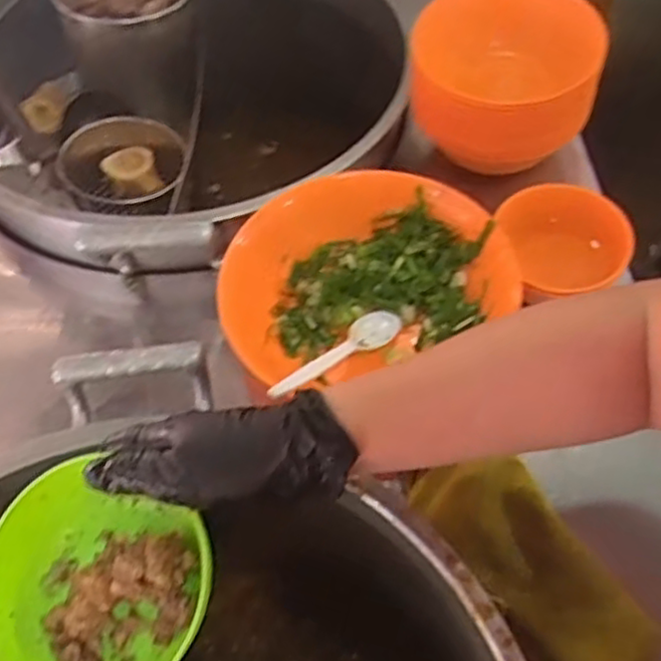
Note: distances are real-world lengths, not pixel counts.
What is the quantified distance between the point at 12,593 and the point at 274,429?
0.183 meters

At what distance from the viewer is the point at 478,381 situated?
37.8 cm

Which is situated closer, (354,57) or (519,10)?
(519,10)

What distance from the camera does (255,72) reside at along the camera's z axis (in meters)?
0.998

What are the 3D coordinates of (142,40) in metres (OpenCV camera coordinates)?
(-0.198, -0.306, 0.763)

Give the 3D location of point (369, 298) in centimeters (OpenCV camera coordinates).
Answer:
(3.2, -2.6, 57.4)

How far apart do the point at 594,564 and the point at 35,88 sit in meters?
0.789

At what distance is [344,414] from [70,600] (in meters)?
0.185

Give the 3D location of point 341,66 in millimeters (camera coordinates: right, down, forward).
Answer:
(15, -346, 944)

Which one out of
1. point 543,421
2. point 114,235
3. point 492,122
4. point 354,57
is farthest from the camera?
point 354,57

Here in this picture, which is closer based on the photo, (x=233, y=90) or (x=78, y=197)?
(x=78, y=197)

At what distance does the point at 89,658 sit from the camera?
0.389 metres

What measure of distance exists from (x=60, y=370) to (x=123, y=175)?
0.278 meters

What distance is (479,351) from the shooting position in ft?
1.239

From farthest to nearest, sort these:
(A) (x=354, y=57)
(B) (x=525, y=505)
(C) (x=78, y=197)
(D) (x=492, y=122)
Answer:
(A) (x=354, y=57) → (C) (x=78, y=197) → (D) (x=492, y=122) → (B) (x=525, y=505)

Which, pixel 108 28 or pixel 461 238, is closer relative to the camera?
pixel 461 238

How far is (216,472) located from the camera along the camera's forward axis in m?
0.367

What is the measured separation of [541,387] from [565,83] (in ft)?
1.334

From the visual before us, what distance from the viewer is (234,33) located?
96.6 centimetres

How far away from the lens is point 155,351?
0.479 meters

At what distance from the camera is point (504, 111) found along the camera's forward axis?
22.79 inches

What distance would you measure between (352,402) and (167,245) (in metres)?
0.227

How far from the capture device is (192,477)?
0.366m
